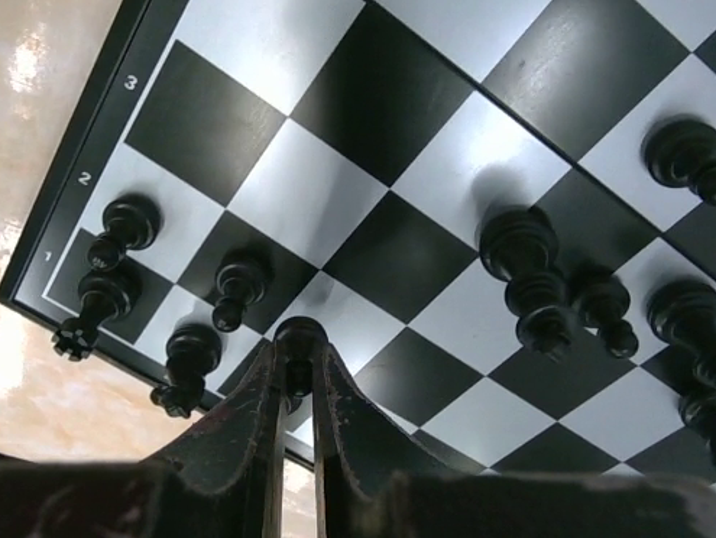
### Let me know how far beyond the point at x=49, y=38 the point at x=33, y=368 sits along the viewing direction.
about 6.7 cm

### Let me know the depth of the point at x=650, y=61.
about 12.8 cm

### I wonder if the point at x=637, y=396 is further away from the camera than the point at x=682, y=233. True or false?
true

